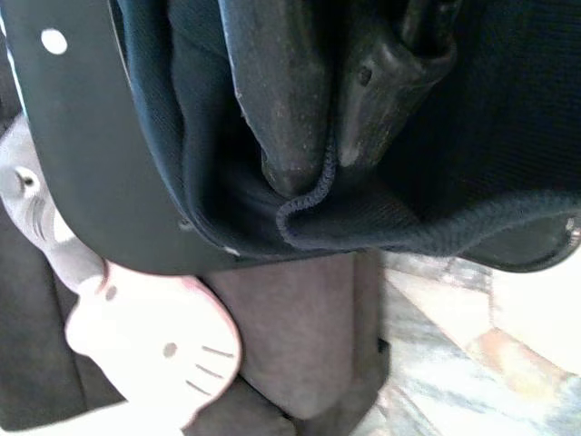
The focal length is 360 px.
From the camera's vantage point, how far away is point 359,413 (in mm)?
929

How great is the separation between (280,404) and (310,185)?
78.9 centimetres

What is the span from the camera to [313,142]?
6.7 centimetres

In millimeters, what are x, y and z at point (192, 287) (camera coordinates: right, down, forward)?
(-202, 136, 738)

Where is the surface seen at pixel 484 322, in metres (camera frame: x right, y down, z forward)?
(0.431, 0.229, 0.808)

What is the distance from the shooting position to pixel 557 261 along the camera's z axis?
32.8cm

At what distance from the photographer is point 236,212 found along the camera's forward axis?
0.09 meters

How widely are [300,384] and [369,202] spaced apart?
73.4 cm

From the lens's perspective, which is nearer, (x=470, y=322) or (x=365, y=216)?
(x=365, y=216)

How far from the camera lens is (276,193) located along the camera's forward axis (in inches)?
3.39

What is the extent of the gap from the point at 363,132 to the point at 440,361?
3.277 feet

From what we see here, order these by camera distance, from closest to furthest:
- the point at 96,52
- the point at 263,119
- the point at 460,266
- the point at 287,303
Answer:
the point at 263,119
the point at 96,52
the point at 287,303
the point at 460,266

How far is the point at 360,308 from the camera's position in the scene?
2.750 ft

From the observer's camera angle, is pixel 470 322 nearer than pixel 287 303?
No

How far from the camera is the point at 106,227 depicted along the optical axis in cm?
39.0

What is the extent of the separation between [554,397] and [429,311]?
28.8cm

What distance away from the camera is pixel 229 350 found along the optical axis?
72.0 cm
